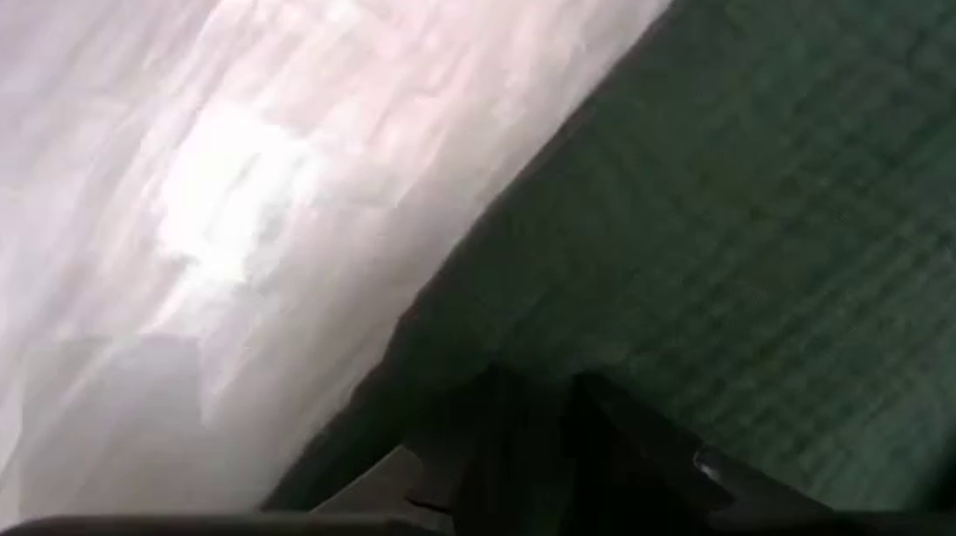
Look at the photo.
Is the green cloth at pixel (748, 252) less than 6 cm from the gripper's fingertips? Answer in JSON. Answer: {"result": true}
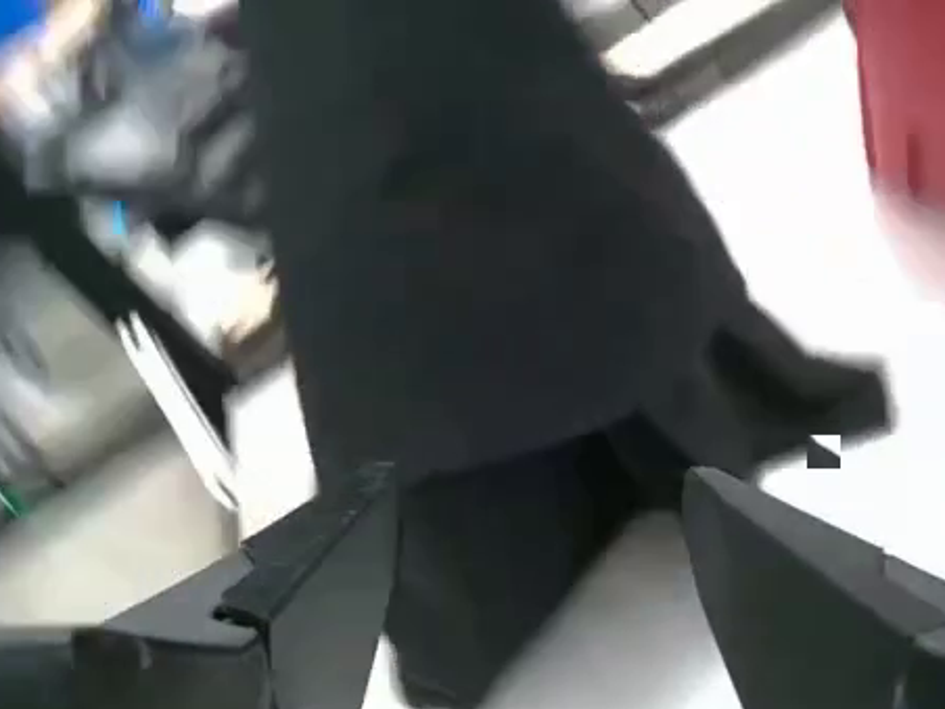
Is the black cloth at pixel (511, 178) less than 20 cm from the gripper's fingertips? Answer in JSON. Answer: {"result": true}
